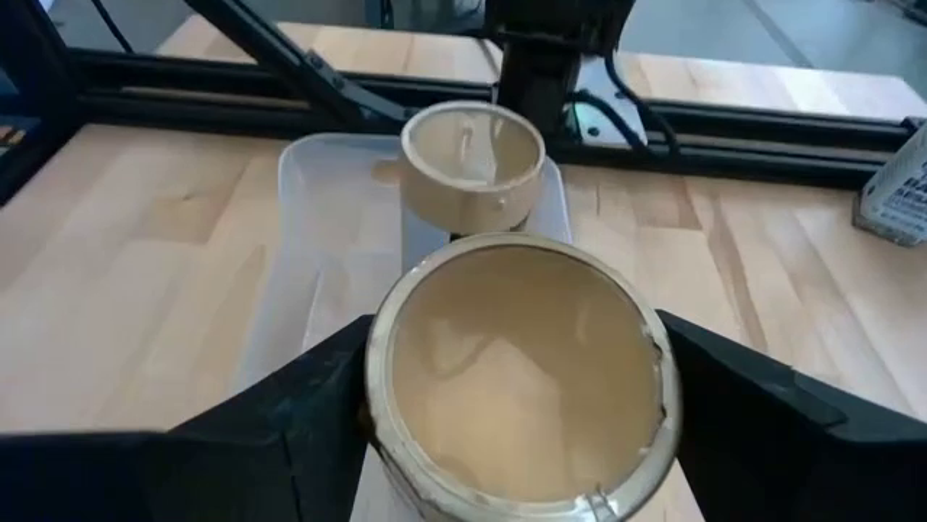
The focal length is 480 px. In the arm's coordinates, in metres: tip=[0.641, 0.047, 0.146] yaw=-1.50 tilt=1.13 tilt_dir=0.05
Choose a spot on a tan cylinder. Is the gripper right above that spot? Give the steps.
Tan cylinder: at (514, 371)
Going straight down, the gripper lands at: (508, 341)
Error right in the image ≈ -0.002 m
Error up in the image ≈ -0.015 m
Image right, in the arm's axes = (cos(yaw), sin(yaw)) = (cos(-1.50), sin(-1.50)) = (0.071, -0.997)
Image up, in the arm's axes = (-sin(yaw), cos(yaw)) = (0.997, 0.071)
Move = error right × image right + error up × image up = -0.002 × (0.071, -0.997) + (-0.015) × (0.997, 0.071) = (-0.015, 0.001) m
New position = tip + move = (0.641, 0.047) + (-0.015, 0.001) = (0.626, 0.048) m
Distance to move = √((-0.015)² + 0.001²) = 0.015 m
Lined up (within 0.02 m)? 0.015 < 0.02, so yes
